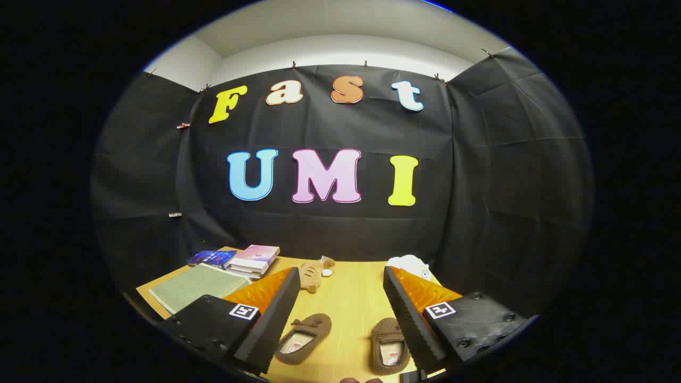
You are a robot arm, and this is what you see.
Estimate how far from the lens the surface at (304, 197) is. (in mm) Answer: 916 millimeters
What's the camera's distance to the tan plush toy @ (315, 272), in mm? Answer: 623 millimeters
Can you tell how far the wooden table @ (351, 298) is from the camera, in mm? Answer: 522 millimeters
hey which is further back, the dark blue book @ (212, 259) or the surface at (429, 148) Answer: The surface at (429, 148)
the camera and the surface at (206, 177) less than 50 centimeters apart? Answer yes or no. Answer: No
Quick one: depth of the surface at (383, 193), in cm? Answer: 94.1 centimeters
